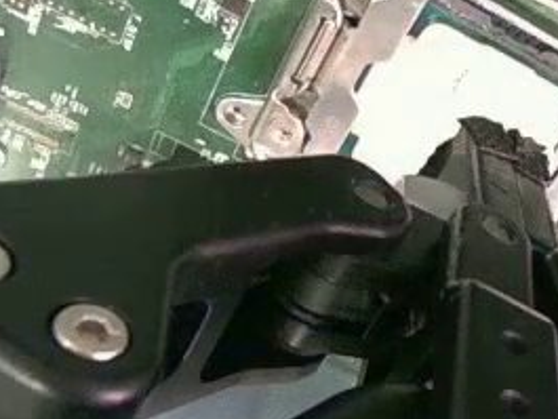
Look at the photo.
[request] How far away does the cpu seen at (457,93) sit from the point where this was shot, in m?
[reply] 0.181
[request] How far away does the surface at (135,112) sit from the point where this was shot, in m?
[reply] 0.215
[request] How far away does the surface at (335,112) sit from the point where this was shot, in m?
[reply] 0.193
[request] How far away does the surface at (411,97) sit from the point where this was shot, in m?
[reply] 0.185
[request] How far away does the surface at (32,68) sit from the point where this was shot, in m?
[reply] 0.215
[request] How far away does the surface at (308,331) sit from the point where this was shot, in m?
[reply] 0.108
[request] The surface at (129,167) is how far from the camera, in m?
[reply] 0.225
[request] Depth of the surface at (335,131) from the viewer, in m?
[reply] 0.195
